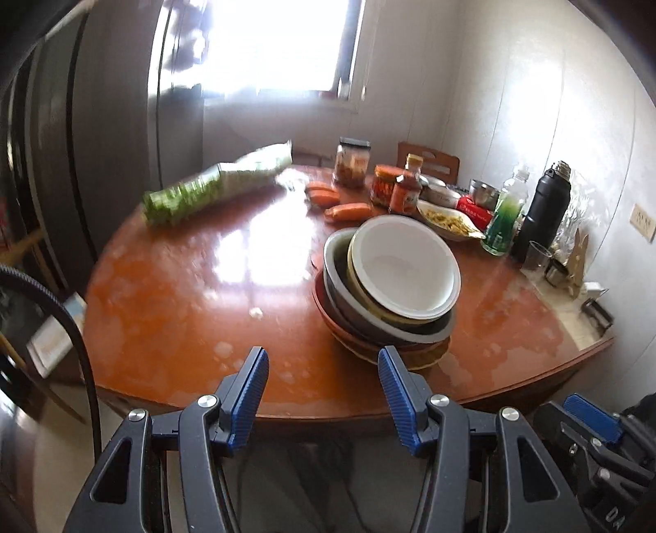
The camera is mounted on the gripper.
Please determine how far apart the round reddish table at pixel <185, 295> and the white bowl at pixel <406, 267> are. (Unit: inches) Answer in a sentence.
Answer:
Taking depth into account, the round reddish table at pixel <185, 295> and the white bowl at pixel <406, 267> are 10.3 inches apart.
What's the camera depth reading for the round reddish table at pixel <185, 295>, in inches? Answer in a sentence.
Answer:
The distance from the camera to the round reddish table at pixel <185, 295> is 10.9 inches.
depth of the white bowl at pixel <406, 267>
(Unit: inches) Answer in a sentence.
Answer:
The photo places the white bowl at pixel <406, 267> at a depth of 10.1 inches.
